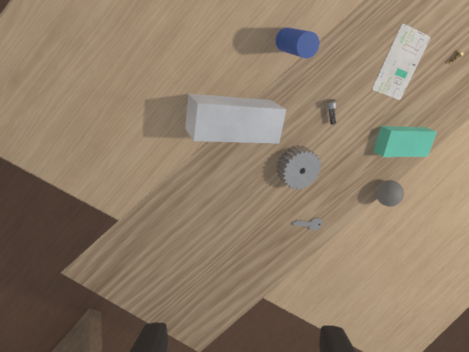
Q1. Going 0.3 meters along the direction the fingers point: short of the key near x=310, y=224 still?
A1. Yep

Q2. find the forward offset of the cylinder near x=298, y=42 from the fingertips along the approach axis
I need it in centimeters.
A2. 30.6 centimeters

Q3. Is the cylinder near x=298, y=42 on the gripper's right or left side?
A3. Right

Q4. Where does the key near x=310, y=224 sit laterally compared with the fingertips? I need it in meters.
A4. Right by 0.101 meters

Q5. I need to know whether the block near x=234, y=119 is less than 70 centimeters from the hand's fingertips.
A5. Yep

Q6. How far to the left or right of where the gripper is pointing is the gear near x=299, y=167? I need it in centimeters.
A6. Right by 7.1 centimeters

